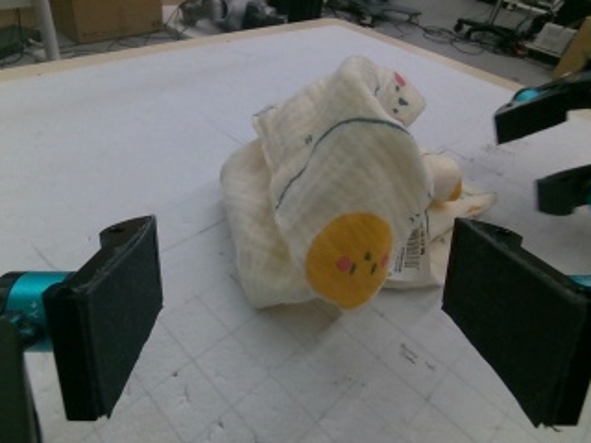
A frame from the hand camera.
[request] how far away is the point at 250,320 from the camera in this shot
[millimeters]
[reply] 172 millimeters.
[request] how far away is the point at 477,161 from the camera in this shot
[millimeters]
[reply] 315 millimeters.
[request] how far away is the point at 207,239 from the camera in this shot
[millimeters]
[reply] 205 millimeters.
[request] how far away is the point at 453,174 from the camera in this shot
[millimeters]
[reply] 224 millimeters.
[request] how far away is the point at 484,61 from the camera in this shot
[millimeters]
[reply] 2814 millimeters.
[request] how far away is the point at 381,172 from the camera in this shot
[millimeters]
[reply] 126 millimeters.
